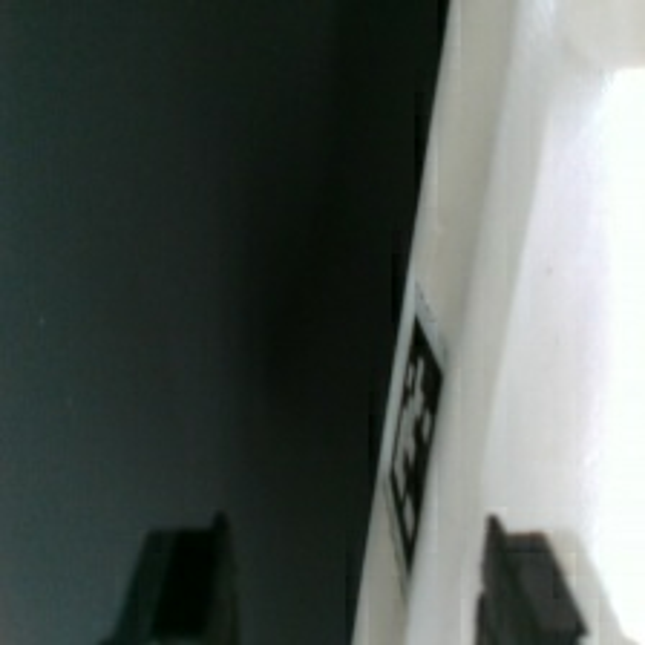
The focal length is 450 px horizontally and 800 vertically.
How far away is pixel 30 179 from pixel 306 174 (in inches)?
2.16

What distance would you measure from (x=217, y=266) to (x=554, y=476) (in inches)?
3.04

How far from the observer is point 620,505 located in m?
0.102

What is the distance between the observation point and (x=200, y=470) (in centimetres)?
10.0

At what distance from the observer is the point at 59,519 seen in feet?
0.333

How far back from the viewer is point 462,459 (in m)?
0.099

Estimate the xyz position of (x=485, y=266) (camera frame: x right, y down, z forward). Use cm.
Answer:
(3.2, -0.6, 9.2)

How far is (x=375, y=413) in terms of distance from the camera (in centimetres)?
9.9

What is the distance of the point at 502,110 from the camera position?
0.287ft

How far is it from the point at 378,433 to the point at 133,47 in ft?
0.216

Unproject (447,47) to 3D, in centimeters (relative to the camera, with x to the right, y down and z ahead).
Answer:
(2.3, -2.9, 8.7)

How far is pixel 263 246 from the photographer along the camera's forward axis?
93 mm

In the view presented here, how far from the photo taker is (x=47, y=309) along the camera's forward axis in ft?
0.309

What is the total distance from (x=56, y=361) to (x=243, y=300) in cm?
4.0

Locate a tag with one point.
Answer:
[424,433]
